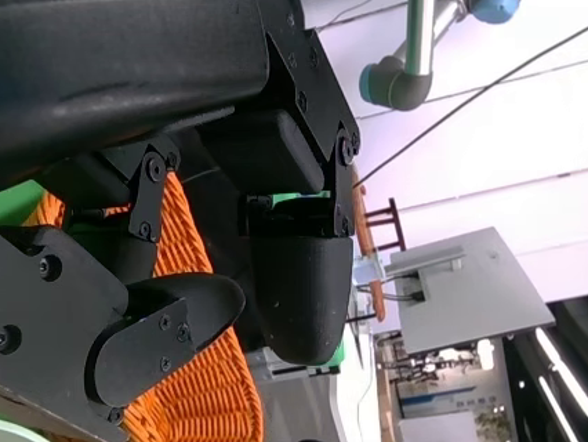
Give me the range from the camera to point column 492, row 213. approximately 2.17 meters
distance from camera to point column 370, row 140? approximately 2.17 meters
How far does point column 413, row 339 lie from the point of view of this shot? approximately 1.36 meters
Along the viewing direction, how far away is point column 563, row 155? approximately 2.06 meters
